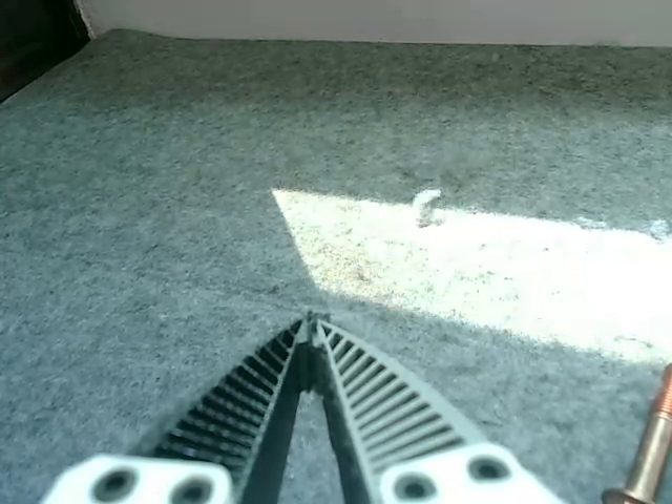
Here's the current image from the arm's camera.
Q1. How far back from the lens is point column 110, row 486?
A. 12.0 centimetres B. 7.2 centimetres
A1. B

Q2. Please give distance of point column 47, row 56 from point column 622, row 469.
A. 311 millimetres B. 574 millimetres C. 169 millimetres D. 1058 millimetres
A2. B

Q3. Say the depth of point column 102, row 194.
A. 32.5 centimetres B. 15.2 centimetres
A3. A

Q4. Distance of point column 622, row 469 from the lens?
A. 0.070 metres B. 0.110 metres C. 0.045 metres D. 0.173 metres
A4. D

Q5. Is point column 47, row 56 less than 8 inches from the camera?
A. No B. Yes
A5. A

